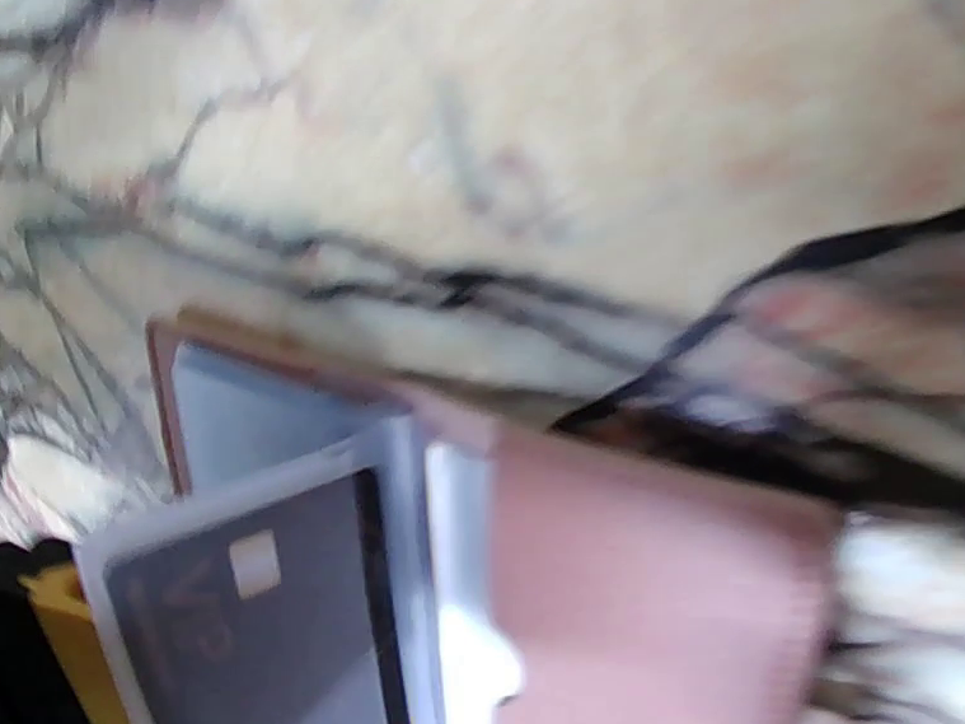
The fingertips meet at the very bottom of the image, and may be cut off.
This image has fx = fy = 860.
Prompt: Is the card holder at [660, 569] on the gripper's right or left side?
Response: Right

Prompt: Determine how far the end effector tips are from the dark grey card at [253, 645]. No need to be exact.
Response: 7 centimeters

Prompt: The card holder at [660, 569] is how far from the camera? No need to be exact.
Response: 13 centimeters

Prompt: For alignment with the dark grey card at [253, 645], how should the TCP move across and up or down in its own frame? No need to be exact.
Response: 6 centimeters left / 3 centimeters down

